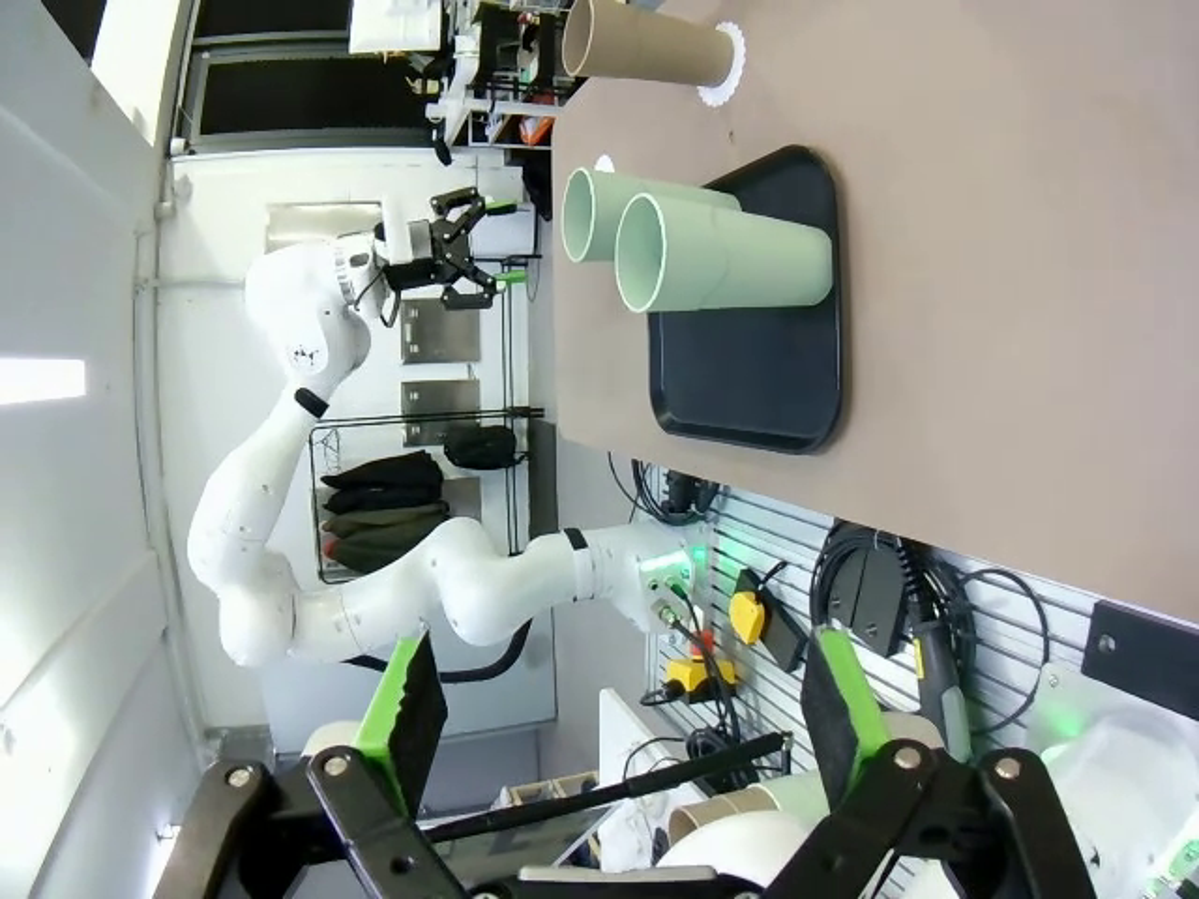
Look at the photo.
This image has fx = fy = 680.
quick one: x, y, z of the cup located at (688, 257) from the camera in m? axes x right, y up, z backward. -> (0.059, 0.143, -0.445)
